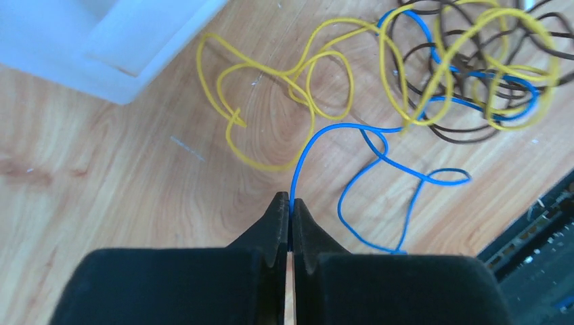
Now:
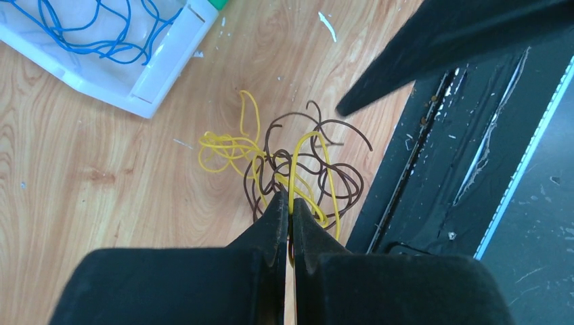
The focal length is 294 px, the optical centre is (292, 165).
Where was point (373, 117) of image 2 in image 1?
[518, 174]
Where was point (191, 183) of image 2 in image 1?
[189, 214]
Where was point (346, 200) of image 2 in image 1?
hidden
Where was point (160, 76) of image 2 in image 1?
[165, 20]
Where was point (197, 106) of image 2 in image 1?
[227, 87]
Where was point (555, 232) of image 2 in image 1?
out of view
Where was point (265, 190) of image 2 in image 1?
hidden
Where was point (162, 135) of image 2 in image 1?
[149, 124]
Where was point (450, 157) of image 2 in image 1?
out of view
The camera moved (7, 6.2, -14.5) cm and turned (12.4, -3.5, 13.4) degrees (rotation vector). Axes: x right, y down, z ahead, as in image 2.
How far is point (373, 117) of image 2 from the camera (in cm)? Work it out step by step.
Same point in image 1: (518, 174)
Lens distortion: small
Without the rotation = (518, 174) rotated by (-12.4, 3.5, -13.4) degrees = (554, 182)
Parallax in x = 554 − 373 = 181 px
Pixels from centre = 554 − 292 = 262 px
Depth = (focal length × move right − pixels from centre × move ahead) / parallax = (294 × 7 − 262 × (-14.5)) / 181 = (2058 − (-3799)) / 181 = 5857 / 181 = 32.4 cm
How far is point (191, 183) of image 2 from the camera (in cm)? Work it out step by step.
Same point in image 1: (189, 214)
Lens distortion: small
Without the rotation = (189, 214) rotated by (-12.4, 3.5, -13.4) degrees = (225, 303)
Parallax in y = 303 − 183 = 120 px
Pixels from centre = 303 − 165 = 138 px
Depth = (focal length × move down − pixels from centre × move ahead) / parallax = (294 × 6.2 − 138 × (-14.5)) / 120 = (1822.8 − (-2001)) / 120 = 3823.8 / 120 = 31.9 cm
